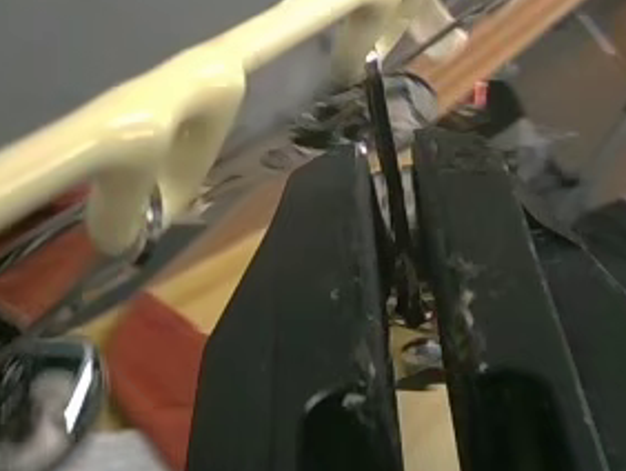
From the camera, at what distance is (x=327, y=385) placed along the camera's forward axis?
6.7 centimetres

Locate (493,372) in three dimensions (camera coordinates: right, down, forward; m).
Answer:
(0.013, 0.010, 0.065)

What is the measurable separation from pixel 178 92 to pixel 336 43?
29 millimetres

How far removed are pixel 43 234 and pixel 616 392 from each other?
59mm

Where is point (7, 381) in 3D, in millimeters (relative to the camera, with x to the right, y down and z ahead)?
(-45, 21, 133)

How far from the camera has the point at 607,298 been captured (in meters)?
0.07

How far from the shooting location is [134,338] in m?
0.39

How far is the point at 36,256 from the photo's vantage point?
101mm

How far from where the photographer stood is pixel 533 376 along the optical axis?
2.52 inches

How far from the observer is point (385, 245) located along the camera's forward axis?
8.7cm

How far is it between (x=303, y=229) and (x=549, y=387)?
0.03 metres

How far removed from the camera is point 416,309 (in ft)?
0.29

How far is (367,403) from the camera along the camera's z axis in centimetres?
6.7

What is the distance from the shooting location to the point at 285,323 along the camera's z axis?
0.237ft

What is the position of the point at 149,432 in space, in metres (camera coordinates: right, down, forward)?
(-0.066, 0.078, 0.370)
